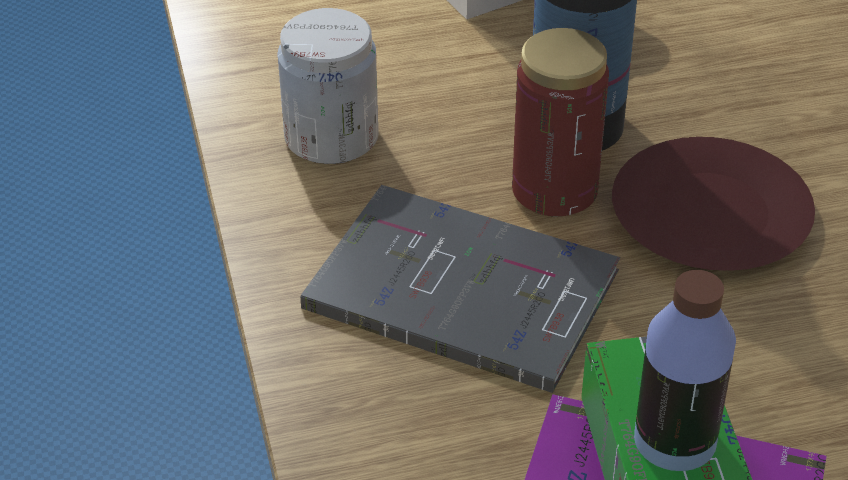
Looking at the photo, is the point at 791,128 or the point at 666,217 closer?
the point at 666,217

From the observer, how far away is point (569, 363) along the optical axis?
1.270 m

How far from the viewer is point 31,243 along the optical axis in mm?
2522

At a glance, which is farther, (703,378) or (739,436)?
(739,436)

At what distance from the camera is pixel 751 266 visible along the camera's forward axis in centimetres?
132.8

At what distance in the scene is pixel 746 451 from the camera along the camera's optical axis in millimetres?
1161

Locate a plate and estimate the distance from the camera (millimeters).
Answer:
(713, 203), 1401 millimeters

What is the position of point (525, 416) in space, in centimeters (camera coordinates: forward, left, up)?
(123.0, -7.8, -13.5)

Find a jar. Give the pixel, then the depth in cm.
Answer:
(559, 121), 131.6 cm

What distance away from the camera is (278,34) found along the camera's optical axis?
1.594m

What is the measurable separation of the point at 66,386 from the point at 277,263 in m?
1.042

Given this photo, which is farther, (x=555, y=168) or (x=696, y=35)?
(x=696, y=35)

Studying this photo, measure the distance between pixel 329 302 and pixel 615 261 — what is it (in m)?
0.240

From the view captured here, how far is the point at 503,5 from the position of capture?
162.4 cm

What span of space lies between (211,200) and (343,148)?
0.411 feet

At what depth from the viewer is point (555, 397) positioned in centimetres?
120.0

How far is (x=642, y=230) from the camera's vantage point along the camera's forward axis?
1364mm

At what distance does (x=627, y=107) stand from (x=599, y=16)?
171 millimetres

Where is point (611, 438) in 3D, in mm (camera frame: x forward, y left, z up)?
(1105, -129, -136)
